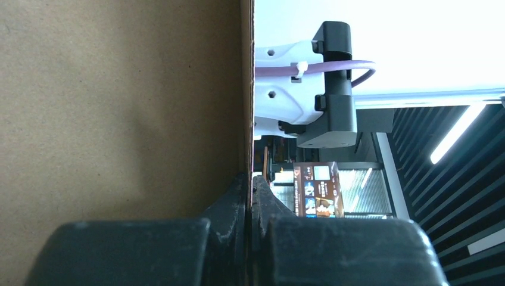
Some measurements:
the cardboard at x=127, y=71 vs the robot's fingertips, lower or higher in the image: higher
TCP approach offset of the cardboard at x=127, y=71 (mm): 24
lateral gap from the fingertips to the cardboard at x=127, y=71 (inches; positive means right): -2.3
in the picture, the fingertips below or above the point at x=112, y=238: above
